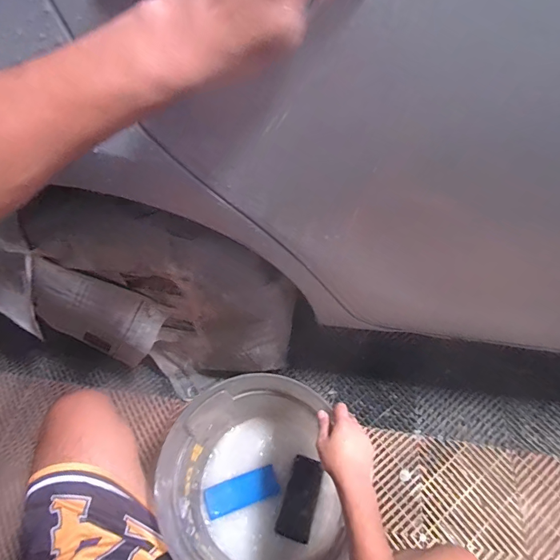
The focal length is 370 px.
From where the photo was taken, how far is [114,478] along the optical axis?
56.3cm

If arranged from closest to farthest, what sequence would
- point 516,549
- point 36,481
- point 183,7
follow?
1. point 183,7
2. point 36,481
3. point 516,549

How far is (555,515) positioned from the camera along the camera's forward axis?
2.433 ft

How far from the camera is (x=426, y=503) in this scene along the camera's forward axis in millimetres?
766

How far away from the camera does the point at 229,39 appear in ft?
0.805

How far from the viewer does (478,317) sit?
0.977 m

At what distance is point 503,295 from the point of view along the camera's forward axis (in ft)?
3.106

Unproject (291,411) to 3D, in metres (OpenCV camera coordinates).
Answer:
(0.025, 0.280, 0.791)

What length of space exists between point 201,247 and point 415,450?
25.82 inches

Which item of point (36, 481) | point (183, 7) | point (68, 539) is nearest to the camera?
point (183, 7)

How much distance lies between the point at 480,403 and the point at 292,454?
0.471m

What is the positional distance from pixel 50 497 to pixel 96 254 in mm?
368

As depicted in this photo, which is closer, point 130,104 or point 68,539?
point 130,104

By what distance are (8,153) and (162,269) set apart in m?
0.386

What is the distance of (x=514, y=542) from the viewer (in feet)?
2.325

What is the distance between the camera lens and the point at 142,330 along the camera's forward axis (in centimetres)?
73.8

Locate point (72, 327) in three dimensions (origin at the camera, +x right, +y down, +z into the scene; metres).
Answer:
(-0.458, 0.106, 0.820)

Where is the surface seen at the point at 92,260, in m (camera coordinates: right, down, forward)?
(-0.323, -0.033, 0.637)

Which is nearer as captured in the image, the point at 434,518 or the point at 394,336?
the point at 434,518

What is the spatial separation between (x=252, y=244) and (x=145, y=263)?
177 mm

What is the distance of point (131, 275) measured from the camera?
66.3 cm

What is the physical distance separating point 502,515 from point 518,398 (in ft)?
0.860

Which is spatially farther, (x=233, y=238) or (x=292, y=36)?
(x=233, y=238)
